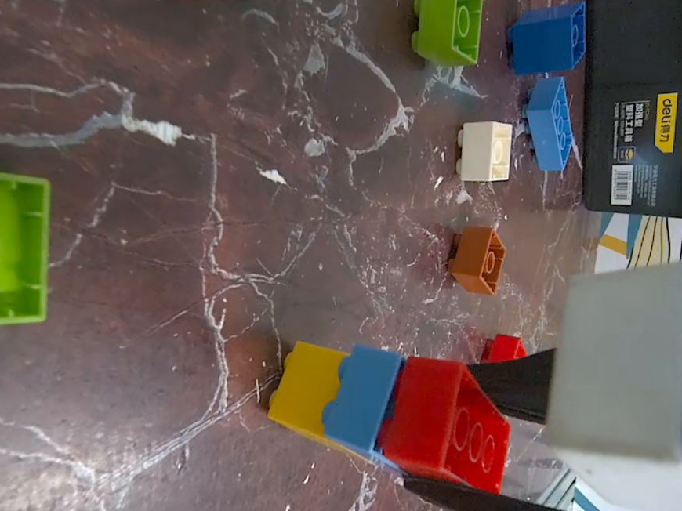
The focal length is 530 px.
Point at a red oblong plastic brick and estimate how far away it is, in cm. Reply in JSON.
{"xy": [446, 433], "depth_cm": 15.7}
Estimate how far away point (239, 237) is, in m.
0.194
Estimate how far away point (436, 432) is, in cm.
15.7
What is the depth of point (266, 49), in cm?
19.2
